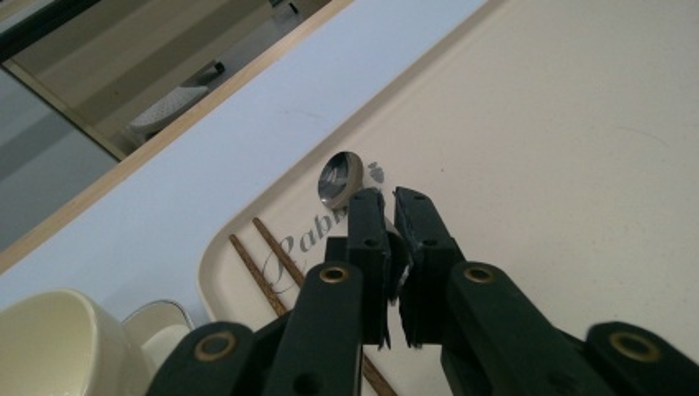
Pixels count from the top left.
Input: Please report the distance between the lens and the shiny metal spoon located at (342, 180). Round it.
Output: 8 in
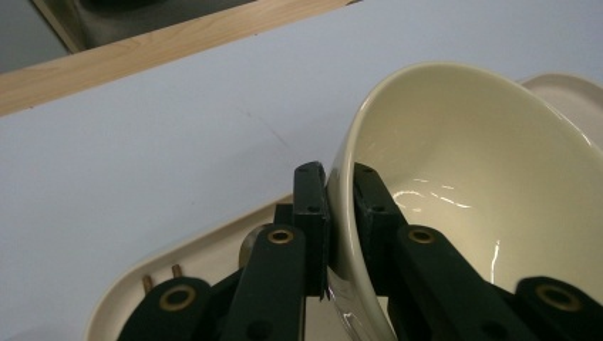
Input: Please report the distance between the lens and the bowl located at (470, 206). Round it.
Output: 5 in
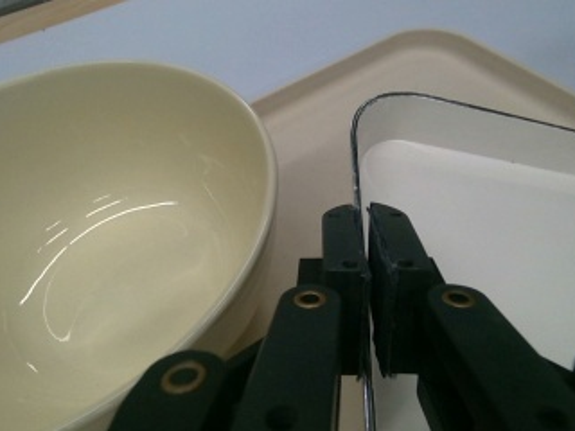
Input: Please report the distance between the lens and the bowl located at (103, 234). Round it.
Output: 7 in
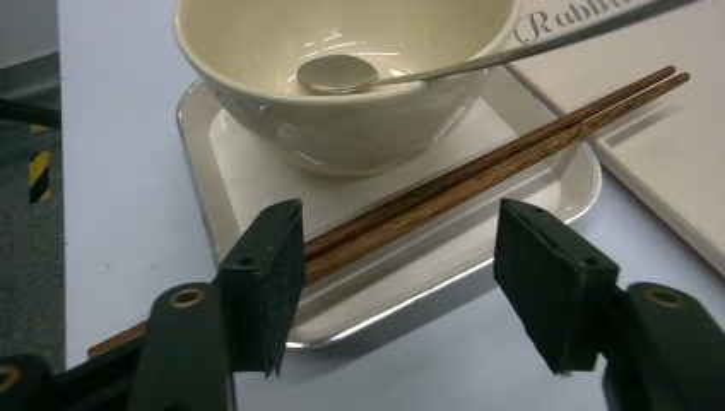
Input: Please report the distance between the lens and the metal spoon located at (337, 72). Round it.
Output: 7 in
